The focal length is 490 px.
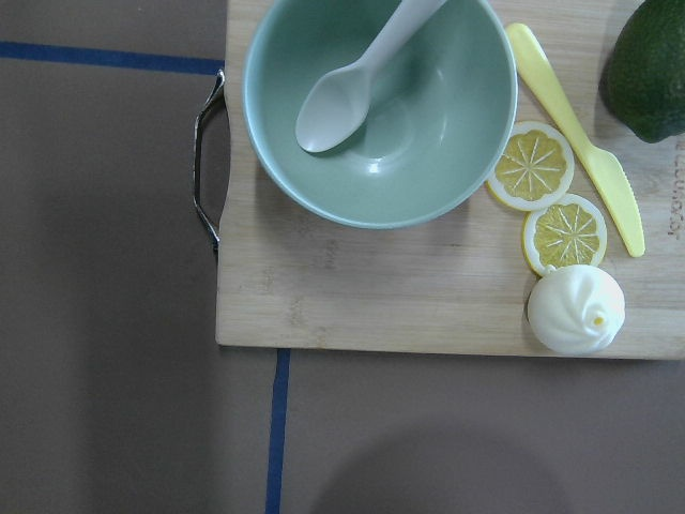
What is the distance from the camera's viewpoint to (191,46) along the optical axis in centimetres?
31.5

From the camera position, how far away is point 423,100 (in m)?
0.295

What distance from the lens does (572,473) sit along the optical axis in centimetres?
35.0

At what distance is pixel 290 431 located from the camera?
336mm

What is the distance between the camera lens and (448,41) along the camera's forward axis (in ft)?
0.902

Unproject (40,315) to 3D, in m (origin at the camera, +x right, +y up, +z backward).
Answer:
(-0.197, -0.039, -0.320)

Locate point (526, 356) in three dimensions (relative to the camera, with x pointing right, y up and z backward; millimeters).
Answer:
(124, -69, -337)

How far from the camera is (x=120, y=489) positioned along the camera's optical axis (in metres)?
0.331

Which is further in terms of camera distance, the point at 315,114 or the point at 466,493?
the point at 466,493

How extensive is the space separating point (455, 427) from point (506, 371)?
2.09 inches

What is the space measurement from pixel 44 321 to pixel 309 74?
0.231 metres

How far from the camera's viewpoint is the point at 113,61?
313 millimetres

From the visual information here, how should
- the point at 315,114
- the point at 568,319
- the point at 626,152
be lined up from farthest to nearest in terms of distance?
1. the point at 626,152
2. the point at 568,319
3. the point at 315,114

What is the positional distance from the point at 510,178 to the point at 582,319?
101 mm

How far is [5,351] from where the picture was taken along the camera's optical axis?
0.320 m

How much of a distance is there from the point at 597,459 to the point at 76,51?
0.445m

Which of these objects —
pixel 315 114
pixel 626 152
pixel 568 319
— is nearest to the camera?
pixel 315 114

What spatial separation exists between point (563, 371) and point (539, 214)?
0.111 m

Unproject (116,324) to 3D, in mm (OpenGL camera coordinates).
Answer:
(-149, -46, -323)

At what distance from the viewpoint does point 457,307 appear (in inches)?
13.06

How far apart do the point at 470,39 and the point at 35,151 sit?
272 mm

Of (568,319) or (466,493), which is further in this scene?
(466,493)
